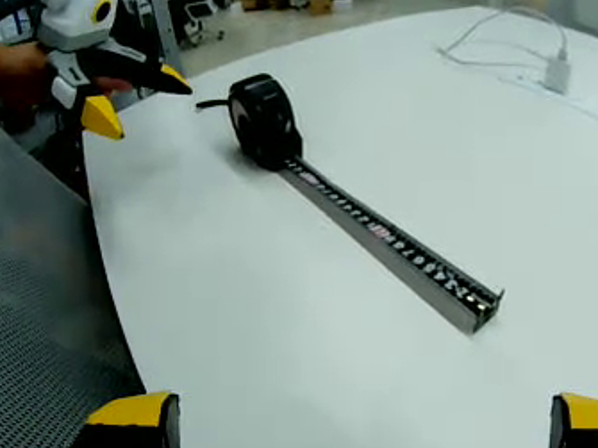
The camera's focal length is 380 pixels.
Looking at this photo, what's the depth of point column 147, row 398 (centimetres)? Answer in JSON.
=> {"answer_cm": 10.5}
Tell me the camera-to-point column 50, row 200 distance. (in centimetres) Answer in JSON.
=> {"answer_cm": 34.8}
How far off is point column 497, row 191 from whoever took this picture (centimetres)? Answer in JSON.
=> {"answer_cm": 29.1}
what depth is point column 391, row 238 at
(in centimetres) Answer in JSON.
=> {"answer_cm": 26.5}
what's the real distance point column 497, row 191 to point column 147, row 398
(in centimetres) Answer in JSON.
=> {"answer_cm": 29.9}
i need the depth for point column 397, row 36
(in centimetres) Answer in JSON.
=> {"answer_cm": 63.9}
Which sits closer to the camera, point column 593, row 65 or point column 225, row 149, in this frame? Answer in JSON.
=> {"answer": "point column 225, row 149"}
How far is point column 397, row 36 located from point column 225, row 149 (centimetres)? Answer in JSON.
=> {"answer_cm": 44.4}
